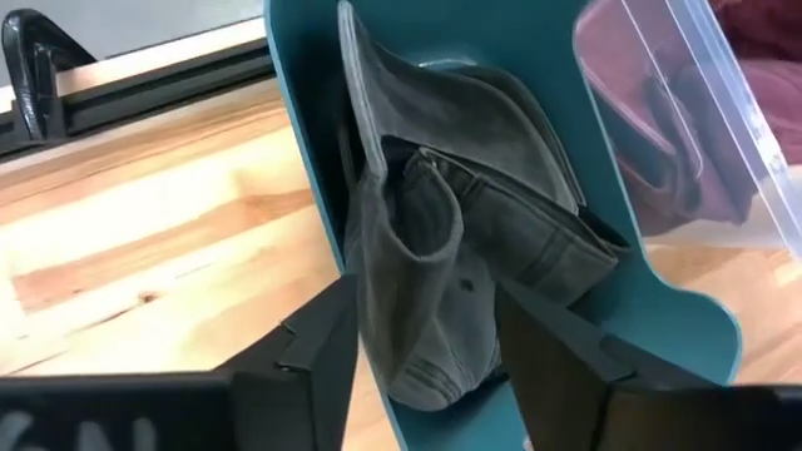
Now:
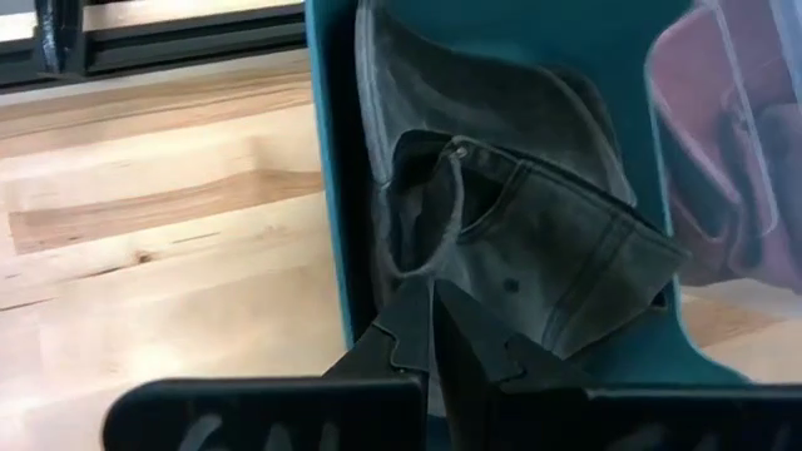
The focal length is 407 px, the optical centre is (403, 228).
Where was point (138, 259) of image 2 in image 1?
[143, 300]
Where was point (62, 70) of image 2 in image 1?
[44, 136]
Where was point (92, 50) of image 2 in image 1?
[69, 113]
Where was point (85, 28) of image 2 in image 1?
[60, 93]
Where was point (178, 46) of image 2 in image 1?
[150, 96]
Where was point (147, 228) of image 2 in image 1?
[146, 269]
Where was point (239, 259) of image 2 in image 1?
[238, 284]
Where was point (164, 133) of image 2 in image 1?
[148, 178]
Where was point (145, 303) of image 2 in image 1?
[156, 340]
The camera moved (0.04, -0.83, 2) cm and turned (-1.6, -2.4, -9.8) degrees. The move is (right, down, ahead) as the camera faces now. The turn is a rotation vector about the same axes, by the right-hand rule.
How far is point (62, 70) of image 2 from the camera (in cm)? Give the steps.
In image 1: (44, 136)
Lens distortion: small
With the camera's turn undone = (44, 136) rotated by (1.6, 2.4, 9.8) degrees = (91, 70)
Parallax in x = 91 − 62 = 29 px
Pixels from centre = 91 − 403 = -312 px
Depth = (focal length × move right − pixels from centre × move ahead) / parallax = (407 × 0.04 − (-312) × 2) / 29 = (16.28 − (-624)) / 29 = 640.28 / 29 = 22.1 cm
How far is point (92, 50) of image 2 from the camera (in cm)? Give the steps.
In image 1: (69, 113)
Lens distortion: small
With the camera's turn undone = (69, 113) rotated by (1.6, 2.4, 9.8) degrees = (118, 52)
Parallax in x = 118 − 92 = 26 px
Pixels from centre = 118 − 403 = -285 px
Depth = (focal length × move right − pixels from centre × move ahead) / parallax = (407 × 0.04 − (-285) × 2) / 26 = (16.28 − (-570)) / 26 = 586.28 / 26 = 22.5 cm
